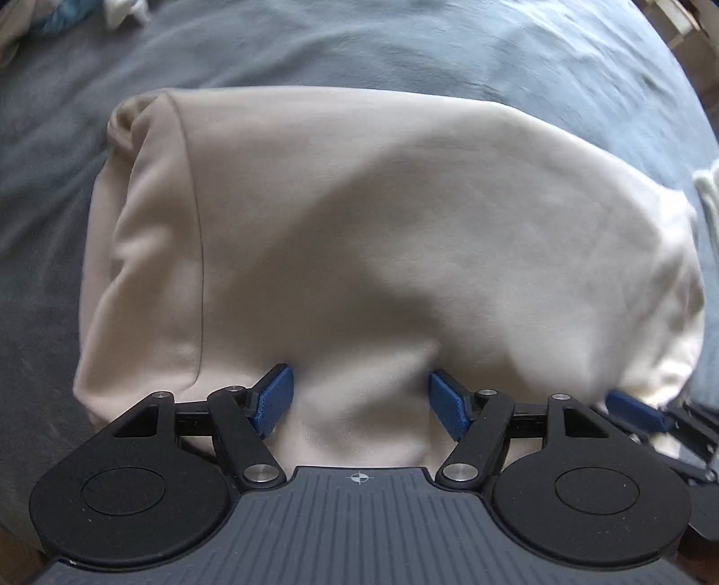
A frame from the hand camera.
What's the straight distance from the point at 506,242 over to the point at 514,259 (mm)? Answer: 10 mm
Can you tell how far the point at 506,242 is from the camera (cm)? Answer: 16.3 cm
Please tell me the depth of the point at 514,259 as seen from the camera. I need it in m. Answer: 0.163 m
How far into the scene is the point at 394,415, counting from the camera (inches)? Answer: 5.6 in
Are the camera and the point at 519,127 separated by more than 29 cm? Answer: No
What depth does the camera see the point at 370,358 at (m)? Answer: 0.151 m
